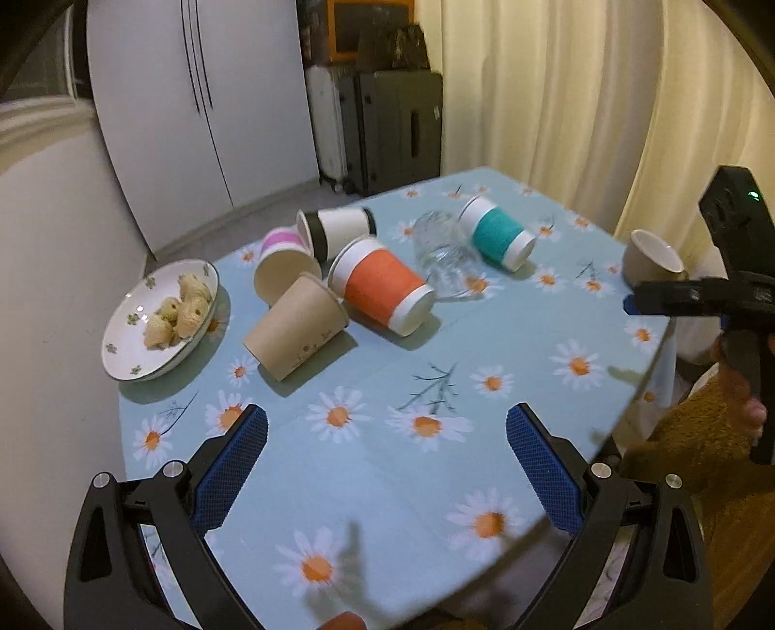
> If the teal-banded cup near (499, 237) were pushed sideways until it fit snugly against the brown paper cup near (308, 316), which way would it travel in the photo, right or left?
left
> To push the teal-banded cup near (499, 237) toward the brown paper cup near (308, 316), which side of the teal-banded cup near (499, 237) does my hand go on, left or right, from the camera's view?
right
